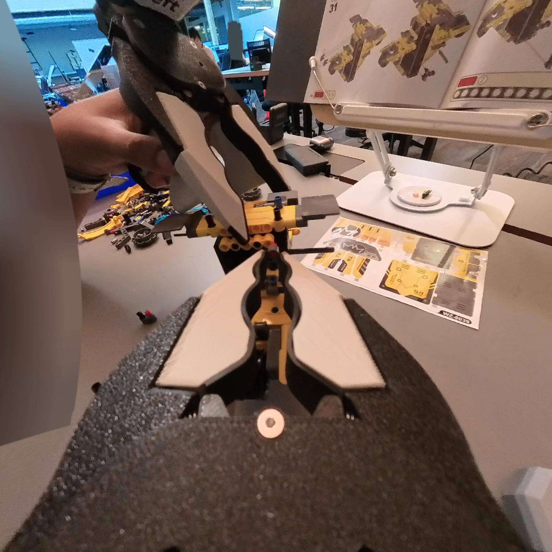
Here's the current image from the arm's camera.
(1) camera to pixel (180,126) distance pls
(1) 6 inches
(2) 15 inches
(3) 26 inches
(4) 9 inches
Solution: 1
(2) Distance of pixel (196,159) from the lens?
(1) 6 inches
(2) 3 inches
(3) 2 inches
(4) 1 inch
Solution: 1
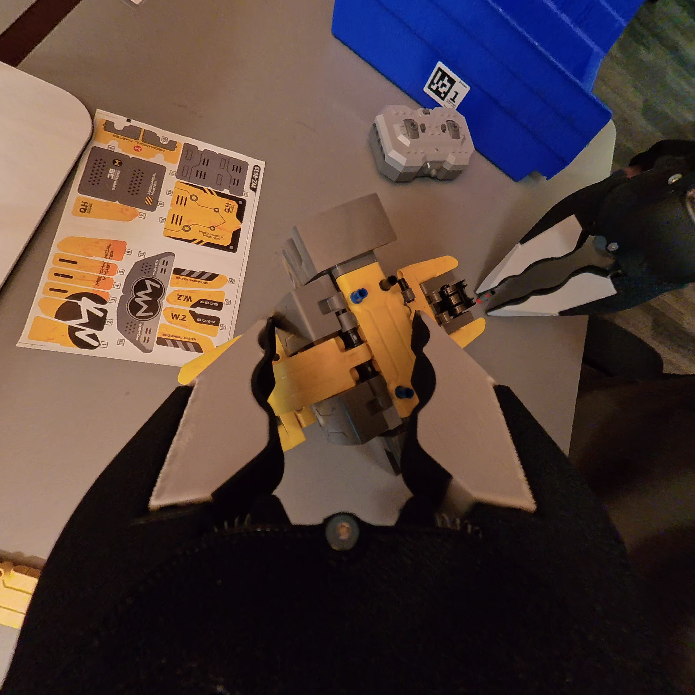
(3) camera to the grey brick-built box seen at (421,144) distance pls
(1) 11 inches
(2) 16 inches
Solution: 1
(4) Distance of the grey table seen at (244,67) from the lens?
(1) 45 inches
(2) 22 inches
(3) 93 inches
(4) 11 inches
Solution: 4
